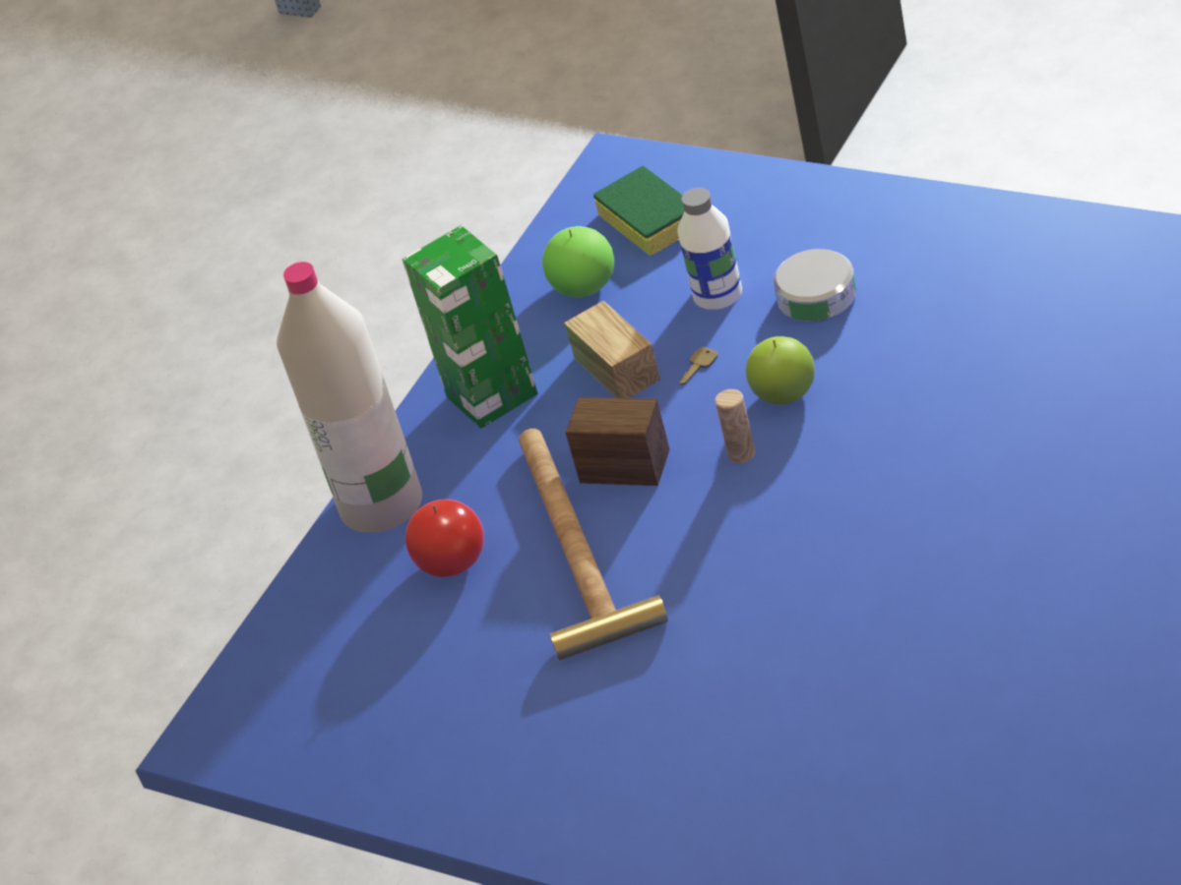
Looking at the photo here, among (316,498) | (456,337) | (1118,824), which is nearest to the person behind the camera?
(1118,824)

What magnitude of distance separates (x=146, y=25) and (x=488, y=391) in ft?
7.849

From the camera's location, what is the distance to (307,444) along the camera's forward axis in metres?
4.084

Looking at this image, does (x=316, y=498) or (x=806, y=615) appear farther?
(x=316, y=498)

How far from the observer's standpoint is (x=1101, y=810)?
2355 mm

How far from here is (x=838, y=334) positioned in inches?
113.00

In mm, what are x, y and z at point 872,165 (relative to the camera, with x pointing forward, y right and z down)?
(4295, 439, -432)

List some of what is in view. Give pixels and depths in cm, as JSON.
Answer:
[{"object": "can", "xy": [814, 285], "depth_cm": 288.1}, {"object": "bottle", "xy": [345, 405], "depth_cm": 267.8}]

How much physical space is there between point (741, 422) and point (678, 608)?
0.692 ft

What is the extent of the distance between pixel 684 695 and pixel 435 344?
518mm

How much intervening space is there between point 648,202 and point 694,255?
0.176 m

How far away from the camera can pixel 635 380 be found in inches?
112.44

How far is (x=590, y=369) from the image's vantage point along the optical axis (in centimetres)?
289.5

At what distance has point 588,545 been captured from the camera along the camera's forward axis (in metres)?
2.694

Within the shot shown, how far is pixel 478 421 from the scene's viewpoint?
112.91 inches

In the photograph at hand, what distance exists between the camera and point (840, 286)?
9.426ft

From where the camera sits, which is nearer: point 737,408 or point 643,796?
point 643,796

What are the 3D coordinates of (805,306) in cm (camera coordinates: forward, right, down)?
(287.5, 22.4, -14.2)
